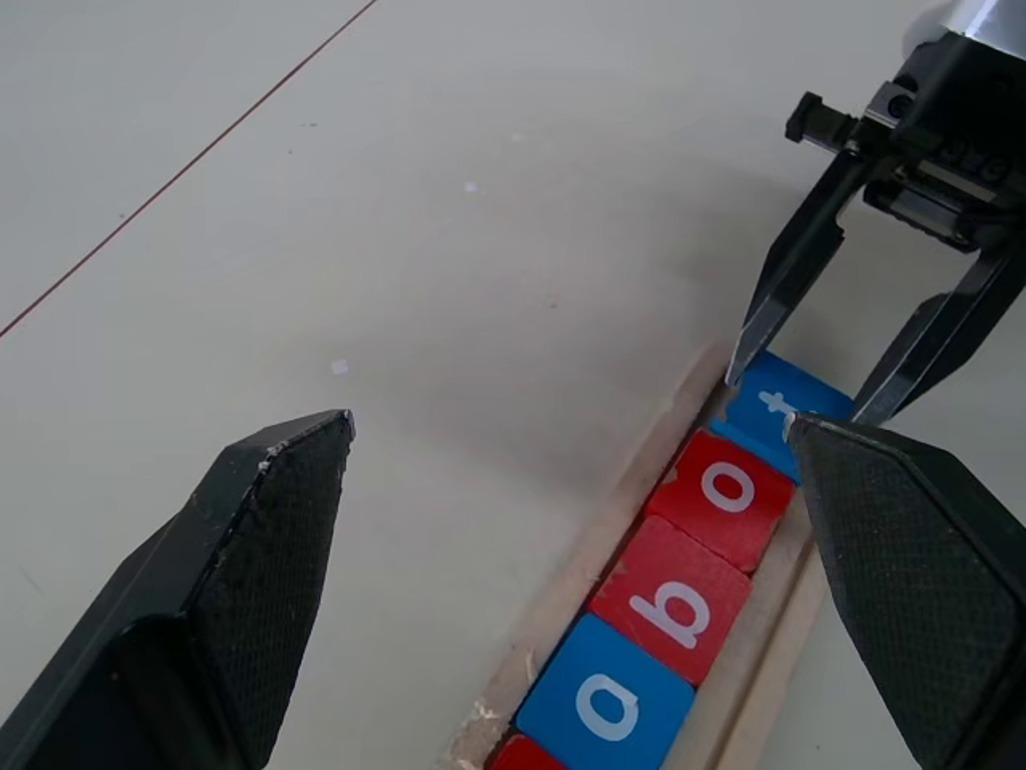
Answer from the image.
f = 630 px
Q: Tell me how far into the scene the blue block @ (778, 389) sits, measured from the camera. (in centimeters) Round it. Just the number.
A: 19
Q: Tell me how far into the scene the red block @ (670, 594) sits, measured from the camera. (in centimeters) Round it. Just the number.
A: 16
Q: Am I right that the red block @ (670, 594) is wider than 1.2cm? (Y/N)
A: Y.
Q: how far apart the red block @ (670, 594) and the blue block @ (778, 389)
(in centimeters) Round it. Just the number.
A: 7
